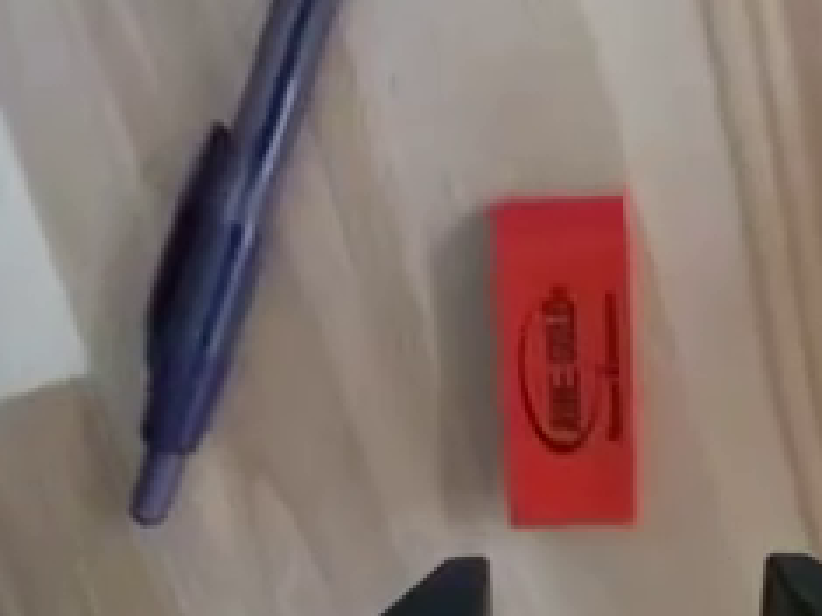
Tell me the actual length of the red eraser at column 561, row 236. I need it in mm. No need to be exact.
49
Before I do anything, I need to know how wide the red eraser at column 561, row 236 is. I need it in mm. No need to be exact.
20
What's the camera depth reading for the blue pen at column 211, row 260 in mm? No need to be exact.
167
